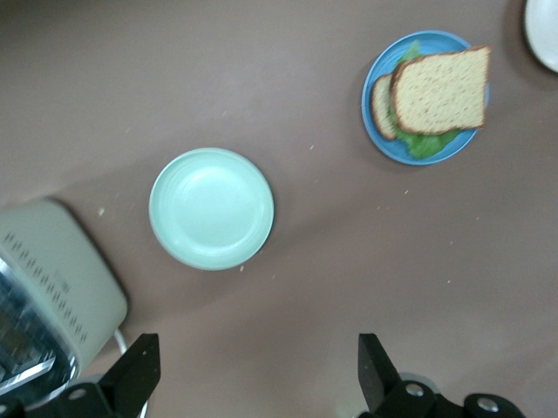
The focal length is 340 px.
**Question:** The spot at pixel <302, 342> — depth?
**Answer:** 636 mm

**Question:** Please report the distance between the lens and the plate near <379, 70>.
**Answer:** 529 mm

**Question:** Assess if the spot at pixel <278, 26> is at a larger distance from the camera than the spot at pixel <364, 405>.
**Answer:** no

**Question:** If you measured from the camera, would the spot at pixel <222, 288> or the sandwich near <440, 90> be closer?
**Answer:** the sandwich near <440, 90>

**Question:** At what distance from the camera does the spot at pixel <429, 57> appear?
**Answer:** 471 mm

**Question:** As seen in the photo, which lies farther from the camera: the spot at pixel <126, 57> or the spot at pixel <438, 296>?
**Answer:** the spot at pixel <438, 296>

